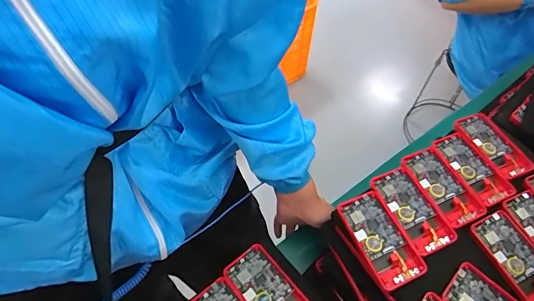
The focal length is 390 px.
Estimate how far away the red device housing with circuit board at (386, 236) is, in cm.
50.7
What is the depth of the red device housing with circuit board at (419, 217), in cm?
53.6
